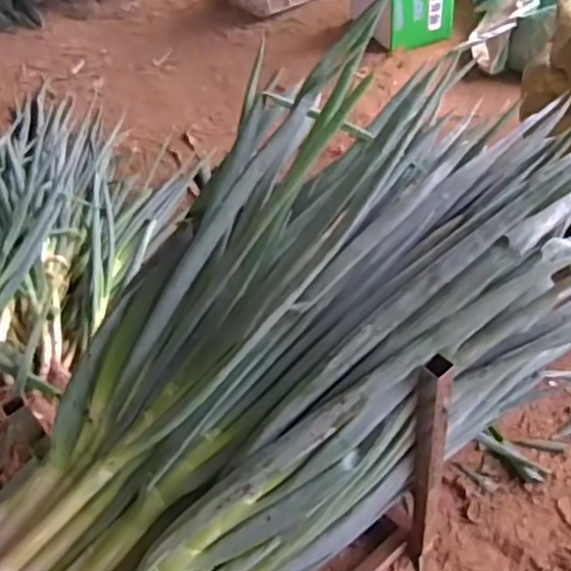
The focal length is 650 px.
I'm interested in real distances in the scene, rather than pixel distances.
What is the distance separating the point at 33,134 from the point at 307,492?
1460 millimetres

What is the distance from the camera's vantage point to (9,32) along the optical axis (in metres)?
2.352

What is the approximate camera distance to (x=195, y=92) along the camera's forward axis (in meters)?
1.981

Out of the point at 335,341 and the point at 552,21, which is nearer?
the point at 335,341

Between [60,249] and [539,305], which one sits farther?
[60,249]

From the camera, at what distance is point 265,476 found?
2.028 ft

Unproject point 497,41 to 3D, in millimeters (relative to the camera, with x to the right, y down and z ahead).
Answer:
(587, -670, 1750)

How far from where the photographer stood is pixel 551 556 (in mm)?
950

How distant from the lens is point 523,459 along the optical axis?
1052 mm

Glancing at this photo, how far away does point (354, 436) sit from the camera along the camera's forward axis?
25.08 inches

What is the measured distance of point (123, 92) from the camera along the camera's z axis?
79.14 inches

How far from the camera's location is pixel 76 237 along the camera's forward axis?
1.476 metres

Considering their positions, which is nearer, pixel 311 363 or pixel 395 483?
pixel 311 363

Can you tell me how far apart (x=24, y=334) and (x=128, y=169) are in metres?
0.589

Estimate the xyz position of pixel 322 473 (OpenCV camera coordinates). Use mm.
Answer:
(37, 183, 630)

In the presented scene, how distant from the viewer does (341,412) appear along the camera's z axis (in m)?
0.633

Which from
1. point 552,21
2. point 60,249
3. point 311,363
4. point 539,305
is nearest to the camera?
point 311,363

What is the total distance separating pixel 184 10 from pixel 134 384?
1.926 meters

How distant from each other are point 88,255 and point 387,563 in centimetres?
89.5

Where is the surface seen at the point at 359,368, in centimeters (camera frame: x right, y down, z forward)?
(7.5, 8.3, 64.4)

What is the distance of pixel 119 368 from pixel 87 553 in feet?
0.634

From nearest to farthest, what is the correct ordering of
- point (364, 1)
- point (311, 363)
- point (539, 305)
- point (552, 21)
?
point (311, 363) < point (539, 305) < point (552, 21) < point (364, 1)

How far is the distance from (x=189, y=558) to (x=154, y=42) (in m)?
1.952
